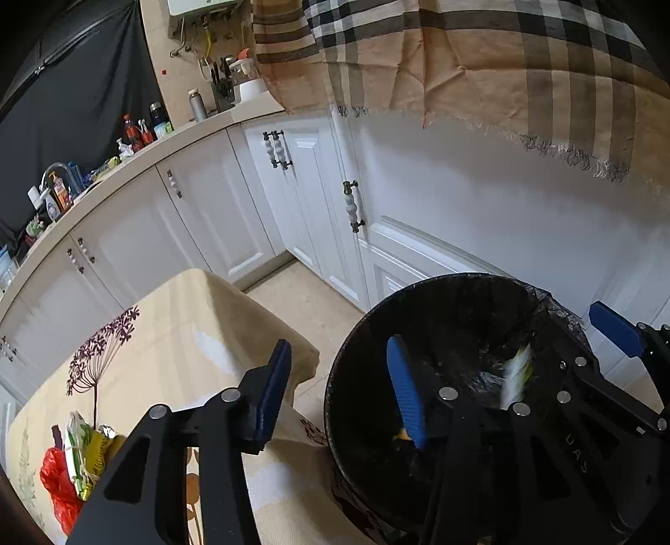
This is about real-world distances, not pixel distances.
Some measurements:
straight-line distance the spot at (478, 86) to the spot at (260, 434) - 28.1cm.
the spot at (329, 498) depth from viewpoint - 11.4cm.
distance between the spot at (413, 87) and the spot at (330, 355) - 82.4cm.
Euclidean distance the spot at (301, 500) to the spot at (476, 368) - 28.9cm.
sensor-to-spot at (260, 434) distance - 6.4cm.
